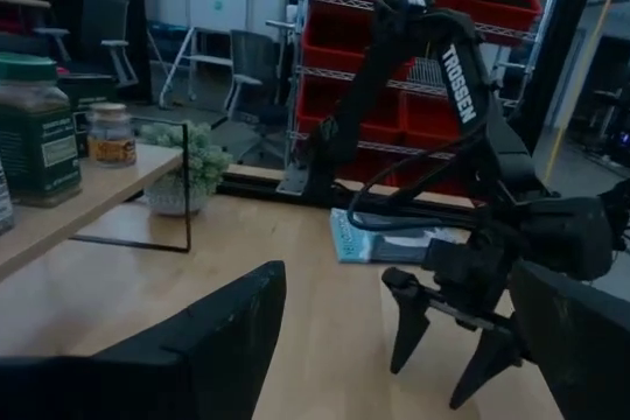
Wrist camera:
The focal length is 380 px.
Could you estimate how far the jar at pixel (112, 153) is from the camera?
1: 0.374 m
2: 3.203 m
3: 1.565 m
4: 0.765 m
1
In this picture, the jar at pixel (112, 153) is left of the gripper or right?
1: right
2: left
2
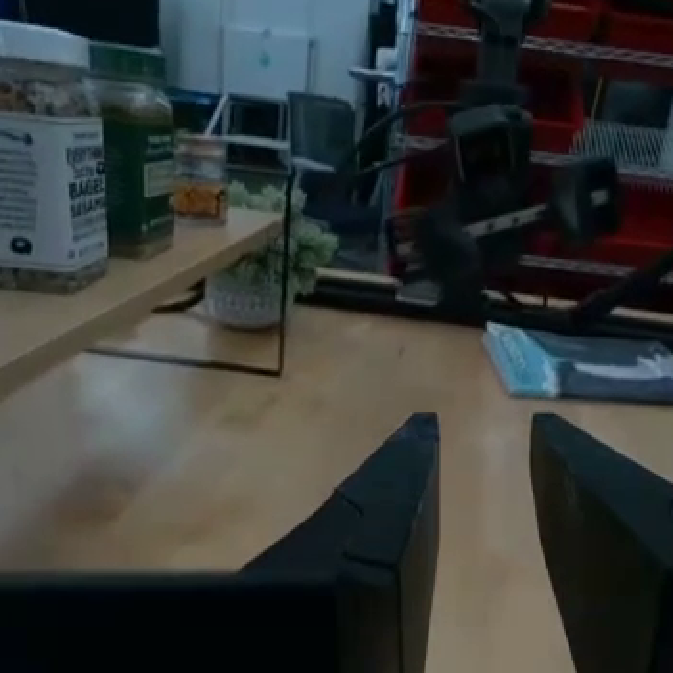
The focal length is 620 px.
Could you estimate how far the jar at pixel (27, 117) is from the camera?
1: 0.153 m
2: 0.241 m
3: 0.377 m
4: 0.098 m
2
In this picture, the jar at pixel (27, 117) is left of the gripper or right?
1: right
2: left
2
